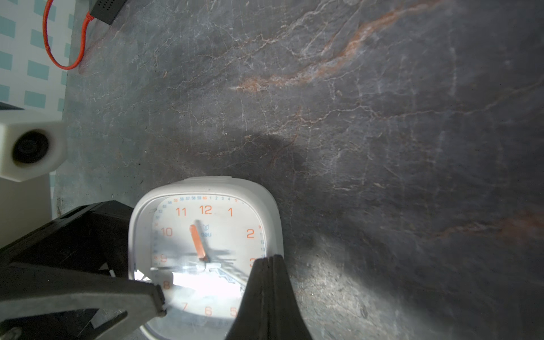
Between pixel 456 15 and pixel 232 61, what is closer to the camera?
pixel 456 15

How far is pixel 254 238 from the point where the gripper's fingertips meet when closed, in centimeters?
2.3

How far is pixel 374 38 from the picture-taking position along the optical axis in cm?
10.9

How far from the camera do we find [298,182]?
0.13 metres

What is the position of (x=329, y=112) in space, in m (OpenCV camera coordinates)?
(0.039, -0.031, 0.121)

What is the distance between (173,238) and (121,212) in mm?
64

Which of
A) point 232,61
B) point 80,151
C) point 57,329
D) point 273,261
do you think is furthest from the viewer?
point 80,151

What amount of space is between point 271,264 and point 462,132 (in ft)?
0.35

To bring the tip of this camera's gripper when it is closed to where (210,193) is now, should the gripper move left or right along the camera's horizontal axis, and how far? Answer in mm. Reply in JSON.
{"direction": "left", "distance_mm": 34}

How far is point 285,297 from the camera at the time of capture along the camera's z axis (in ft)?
0.22

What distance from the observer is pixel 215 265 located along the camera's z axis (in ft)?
0.39

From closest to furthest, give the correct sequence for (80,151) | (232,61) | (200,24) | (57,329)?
(57,329)
(232,61)
(200,24)
(80,151)

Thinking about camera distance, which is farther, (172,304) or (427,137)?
(172,304)

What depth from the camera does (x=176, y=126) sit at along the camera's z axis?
0.668 ft

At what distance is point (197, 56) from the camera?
0.621 ft

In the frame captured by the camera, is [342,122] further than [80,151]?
No

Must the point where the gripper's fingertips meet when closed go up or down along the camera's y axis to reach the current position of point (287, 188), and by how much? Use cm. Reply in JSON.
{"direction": "up", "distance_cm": 3.5}

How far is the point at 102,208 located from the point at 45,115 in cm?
47.7

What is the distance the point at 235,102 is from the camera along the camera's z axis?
0.16 metres

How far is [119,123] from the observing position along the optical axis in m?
0.27

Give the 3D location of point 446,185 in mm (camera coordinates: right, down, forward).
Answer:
(86, 10, 92)

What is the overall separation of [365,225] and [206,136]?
14.6 cm

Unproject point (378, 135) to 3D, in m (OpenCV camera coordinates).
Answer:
(0.062, -0.015, 0.107)

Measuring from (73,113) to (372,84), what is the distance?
0.54 meters

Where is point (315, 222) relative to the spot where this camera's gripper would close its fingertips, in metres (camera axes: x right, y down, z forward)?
(0.030, -0.015, 0.029)

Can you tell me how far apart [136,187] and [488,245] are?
1.015 ft

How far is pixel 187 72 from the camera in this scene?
19.6 cm
